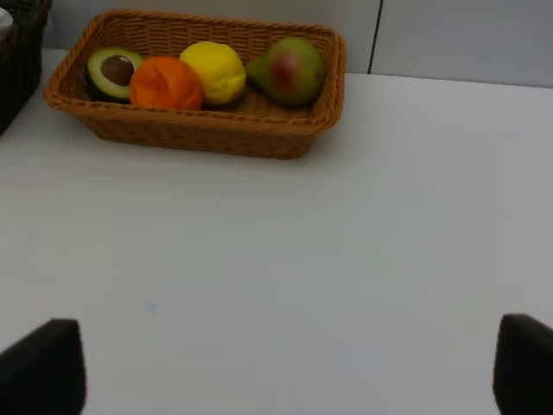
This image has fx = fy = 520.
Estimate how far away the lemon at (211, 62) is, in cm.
53.6
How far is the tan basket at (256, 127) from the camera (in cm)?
51.3
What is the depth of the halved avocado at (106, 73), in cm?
54.4
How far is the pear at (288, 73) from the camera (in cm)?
55.9
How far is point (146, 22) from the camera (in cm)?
61.6
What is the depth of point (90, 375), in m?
0.366
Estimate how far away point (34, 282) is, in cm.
42.3
